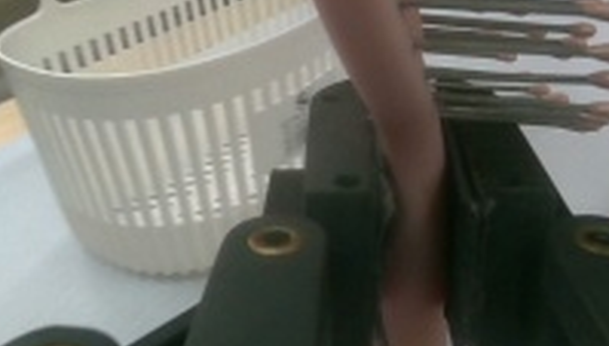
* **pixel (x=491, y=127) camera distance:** 3.6 inches.
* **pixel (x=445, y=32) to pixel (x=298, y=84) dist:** 7.2 inches.
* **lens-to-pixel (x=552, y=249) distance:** 2.8 inches.
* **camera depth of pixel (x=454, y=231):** 3.4 inches.
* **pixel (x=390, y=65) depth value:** 3.0 inches.
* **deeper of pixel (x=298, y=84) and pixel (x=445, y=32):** Pixel (x=298, y=84).
